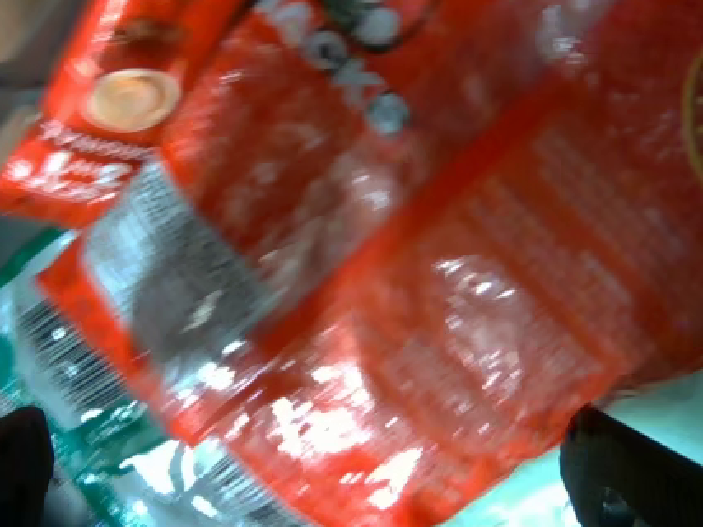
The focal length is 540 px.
Using pixel coordinates with the origin at the top-left corner, does the green-and-white packet at (53, 371) have a larger x value than the red packet at (432, 234)?
Answer:
No
Which way, right or left, would I slide the gripper in a photo edit to move it away from the green-and-white packet at (53, 371)?
Answer:
Right
If fog creeps into the image from the top edge, which of the green-and-white packet at (53, 371) or the red packet at (432, 234) is swallowed first?
Answer:
The red packet
